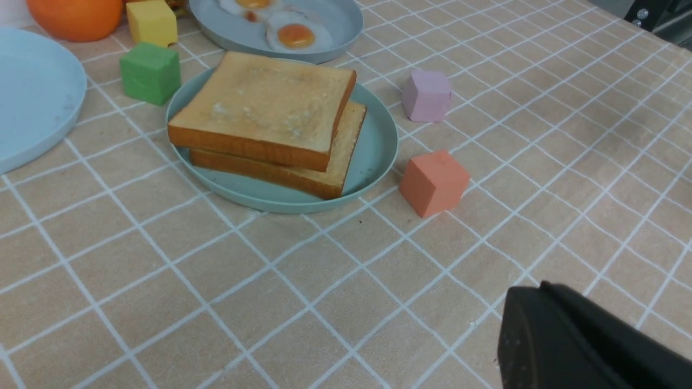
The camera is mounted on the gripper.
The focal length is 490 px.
Work out which of the surface at x=266, y=94 and the surface at x=205, y=248 is closer to the camera.
Answer:
The surface at x=205, y=248.
Need the farther of the surface at x=260, y=125 and the surface at x=154, y=359 from the camera.
Answer:
The surface at x=260, y=125.
The surface at x=205, y=248 from the surface at x=485, y=242, distance? Roughly is fine.
Answer:
0.21 m.
I'm checking: the surface at x=59, y=353 further than 0.1 m from the camera? Write 1 for yes and 0 for no.
Answer:
1
Could you estimate how far the surface at x=108, y=144 is from the camera? Roughly is fine.
Answer:
0.38 m.
Does the surface at x=485, y=242 fall at a range of less than 0.28 m from the camera? Write 1 for yes and 0 for no.
Answer:
0
If I drew a straight line from the surface at x=266, y=94 to the surface at x=154, y=359, how long would it be? Roughly is fine.
Answer:
0.22 m.
